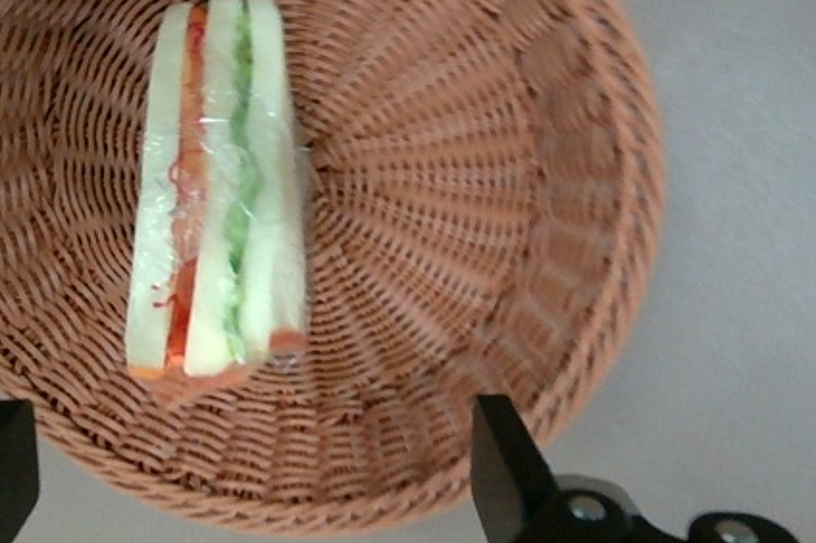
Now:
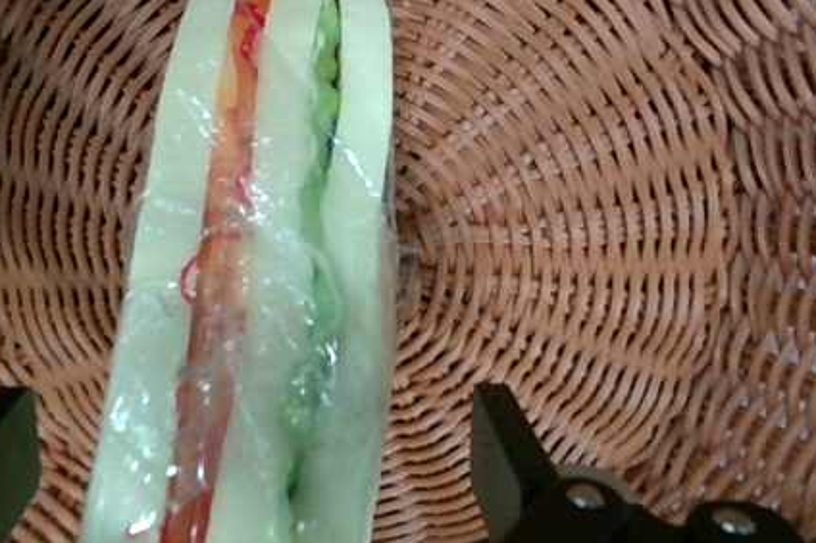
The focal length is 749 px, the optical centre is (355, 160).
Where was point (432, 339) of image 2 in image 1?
[354, 222]
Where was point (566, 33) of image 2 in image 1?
[400, 9]
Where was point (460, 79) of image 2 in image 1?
[340, 49]
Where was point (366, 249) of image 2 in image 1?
[272, 146]
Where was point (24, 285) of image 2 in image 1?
[90, 230]
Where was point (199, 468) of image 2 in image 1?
[186, 256]
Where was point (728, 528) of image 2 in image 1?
on the gripper
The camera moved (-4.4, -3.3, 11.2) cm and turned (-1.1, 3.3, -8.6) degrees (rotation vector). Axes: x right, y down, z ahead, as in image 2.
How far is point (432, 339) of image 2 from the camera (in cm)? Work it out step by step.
Match in image 1: (354, 222)
Lens distortion: small
Corrected for the turn = (354, 222) rotated by (1.1, -3.3, 8.6) degrees = (303, 204)
Disparity in y = 204 − 339 = -135 px
Pixels from centre = 204 − 160 = 44 px
Depth = (focal length × move down − pixels from centre × move ahead) ÷ disparity = (749 × (-3.3) − 44 × 11.2) ÷ (-135) = (-2471.7 − 492.8) ÷ (-135) = -2964.5 ÷ (-135) = 22.0 cm
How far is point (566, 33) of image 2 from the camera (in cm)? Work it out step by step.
Match in image 1: (400, 9)
Lens distortion: small
Corrected for the turn = (400, 9) rotated by (1.1, -3.3, 8.6) degrees = (380, 0)
Disparity in x = 380 − 566 = -186 px
Pixels from centre = 380 − 355 = 25 px
Depth = (focal length × move right − pixels from centre × move ahead) ÷ disparity = (749 × (-4.4) − 25 × 11.2) ÷ (-186) = (-3295.6 − 280) ÷ (-186) = -3575.6 ÷ (-186) = 19.2 cm
